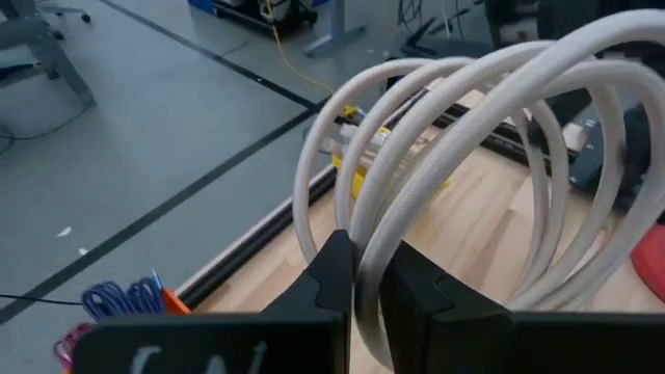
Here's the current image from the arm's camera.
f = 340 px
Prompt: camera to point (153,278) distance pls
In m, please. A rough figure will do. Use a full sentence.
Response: From where the picture was taken, point (153,278) is about 0.4 meters away.

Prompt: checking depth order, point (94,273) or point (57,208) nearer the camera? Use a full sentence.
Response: Of point (57,208) and point (94,273), the one nearer the lens is point (94,273).

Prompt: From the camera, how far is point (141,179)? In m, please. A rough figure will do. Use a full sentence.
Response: Relative to the camera, point (141,179) sits at a depth of 1.8 meters.

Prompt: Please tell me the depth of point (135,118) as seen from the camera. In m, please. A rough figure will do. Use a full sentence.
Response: The z-distance from the camera to point (135,118) is 2.2 meters.

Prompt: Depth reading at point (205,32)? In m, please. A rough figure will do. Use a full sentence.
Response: Seen from the camera, point (205,32) lies at a depth of 3.2 meters.

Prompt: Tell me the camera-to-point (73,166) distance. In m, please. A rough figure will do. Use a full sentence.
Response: From the viewpoint of this photo, point (73,166) is 1.9 meters away.

